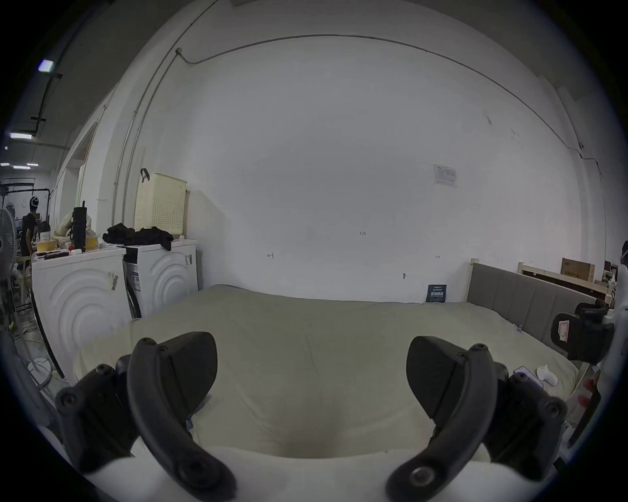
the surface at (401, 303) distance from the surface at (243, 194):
1393 millimetres
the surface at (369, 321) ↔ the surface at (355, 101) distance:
1603 millimetres
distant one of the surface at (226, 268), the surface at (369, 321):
The surface at (226, 268)
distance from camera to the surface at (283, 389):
428 millimetres
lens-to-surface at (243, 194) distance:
1299 millimetres
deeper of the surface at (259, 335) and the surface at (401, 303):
The surface at (401, 303)
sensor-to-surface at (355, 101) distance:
1152 millimetres
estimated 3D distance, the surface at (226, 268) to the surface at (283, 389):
1142 millimetres
